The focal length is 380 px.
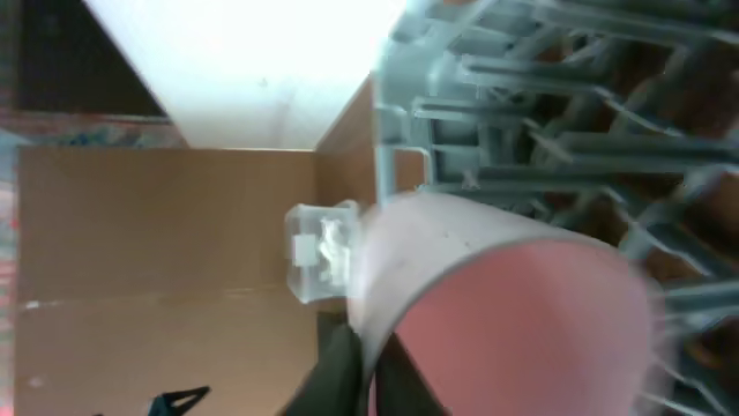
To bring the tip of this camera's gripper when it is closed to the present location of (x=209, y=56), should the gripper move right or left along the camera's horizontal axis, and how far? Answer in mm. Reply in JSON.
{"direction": "left", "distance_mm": 233}

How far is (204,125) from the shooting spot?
34.18 inches

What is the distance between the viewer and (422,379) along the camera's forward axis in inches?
2.60

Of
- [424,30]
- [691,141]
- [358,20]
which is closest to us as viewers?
[691,141]

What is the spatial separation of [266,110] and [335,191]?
0.779 feet

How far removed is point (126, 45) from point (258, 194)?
605 millimetres

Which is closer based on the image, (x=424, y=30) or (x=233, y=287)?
(x=424, y=30)

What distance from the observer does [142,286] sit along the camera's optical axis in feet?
3.218

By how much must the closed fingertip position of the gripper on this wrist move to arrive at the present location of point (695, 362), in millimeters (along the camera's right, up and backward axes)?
(139, -31, -61)

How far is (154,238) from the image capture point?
0.995 meters

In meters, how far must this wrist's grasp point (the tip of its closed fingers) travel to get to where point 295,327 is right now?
1.070

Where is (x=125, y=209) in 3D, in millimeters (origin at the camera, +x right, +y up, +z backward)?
(-633, -8, -978)

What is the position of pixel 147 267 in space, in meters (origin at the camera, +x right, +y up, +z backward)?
(-0.580, -0.161, -0.986)

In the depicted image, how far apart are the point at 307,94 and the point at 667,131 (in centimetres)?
62.9

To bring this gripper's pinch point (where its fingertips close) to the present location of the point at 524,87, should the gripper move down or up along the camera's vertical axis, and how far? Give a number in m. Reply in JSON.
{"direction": "up", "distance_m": 0.096}

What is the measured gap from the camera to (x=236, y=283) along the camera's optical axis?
1.053 m

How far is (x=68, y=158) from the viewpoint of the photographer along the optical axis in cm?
94.4

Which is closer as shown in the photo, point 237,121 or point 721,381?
point 721,381

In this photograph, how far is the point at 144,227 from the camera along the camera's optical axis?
0.990 metres

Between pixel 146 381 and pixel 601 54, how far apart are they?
3.846ft

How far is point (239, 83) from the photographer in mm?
655

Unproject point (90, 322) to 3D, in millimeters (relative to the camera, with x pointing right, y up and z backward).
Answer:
(-698, -295, -940)

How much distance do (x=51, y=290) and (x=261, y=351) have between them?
1.782ft

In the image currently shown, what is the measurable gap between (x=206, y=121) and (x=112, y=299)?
535 mm

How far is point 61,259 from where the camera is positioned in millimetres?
929

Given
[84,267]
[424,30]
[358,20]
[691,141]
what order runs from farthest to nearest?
[84,267]
[358,20]
[424,30]
[691,141]

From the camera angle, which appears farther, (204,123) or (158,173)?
(158,173)
